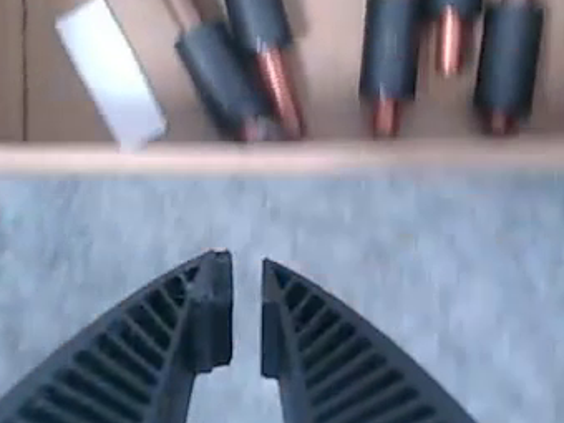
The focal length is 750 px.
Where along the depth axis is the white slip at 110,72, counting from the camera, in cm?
25.0 centimetres.
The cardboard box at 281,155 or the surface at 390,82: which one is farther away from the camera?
The surface at 390,82.
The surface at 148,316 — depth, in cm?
11.5 centimetres.
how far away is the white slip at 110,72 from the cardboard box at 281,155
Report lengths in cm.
9.7 centimetres.
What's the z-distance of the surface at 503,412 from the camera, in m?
0.246 metres.
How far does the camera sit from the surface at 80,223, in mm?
254 millimetres.
